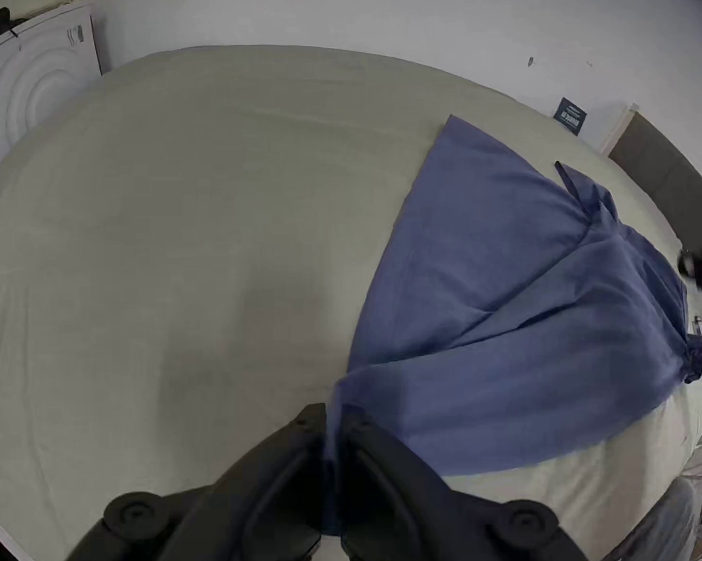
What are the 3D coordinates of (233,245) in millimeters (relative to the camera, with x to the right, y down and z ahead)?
(-78, -24, 169)

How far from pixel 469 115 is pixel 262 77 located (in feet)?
1.20

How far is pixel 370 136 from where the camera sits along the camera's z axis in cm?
27.0

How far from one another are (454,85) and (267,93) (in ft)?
1.76

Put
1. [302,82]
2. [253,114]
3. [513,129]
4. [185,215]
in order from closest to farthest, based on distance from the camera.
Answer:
[185,215]
[253,114]
[302,82]
[513,129]

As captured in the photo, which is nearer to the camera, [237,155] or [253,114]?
[237,155]

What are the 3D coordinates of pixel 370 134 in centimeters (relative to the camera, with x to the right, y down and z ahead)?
(2.3, -16.1, 27.2)

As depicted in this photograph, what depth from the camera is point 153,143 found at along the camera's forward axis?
224 millimetres

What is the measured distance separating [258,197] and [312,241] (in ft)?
0.19

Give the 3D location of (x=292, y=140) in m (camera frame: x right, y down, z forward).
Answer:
(-0.055, -0.139, 0.242)

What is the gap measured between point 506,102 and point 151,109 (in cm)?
92.4

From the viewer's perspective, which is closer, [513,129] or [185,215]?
[185,215]

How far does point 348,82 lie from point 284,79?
10.9 centimetres

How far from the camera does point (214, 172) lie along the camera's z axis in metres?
0.20

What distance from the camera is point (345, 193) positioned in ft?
0.69

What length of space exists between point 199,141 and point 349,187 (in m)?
0.17

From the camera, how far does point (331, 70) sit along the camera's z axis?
1.443ft

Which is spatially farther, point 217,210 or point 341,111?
point 341,111

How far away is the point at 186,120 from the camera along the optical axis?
0.26m

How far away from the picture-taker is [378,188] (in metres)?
0.22

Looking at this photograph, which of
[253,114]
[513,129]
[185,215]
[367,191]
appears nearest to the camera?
[185,215]

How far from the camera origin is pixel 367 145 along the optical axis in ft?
0.84

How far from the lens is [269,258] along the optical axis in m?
0.17
